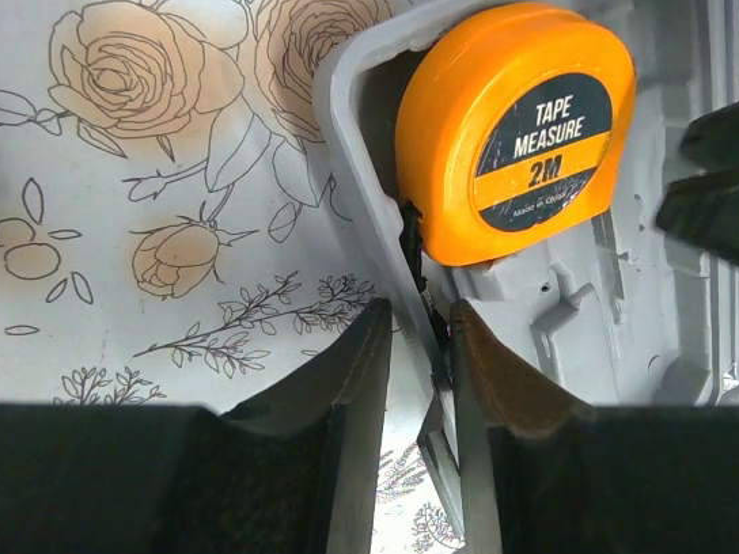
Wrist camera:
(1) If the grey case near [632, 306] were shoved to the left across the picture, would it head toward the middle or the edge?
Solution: the middle
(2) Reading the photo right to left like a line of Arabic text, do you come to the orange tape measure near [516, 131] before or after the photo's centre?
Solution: before
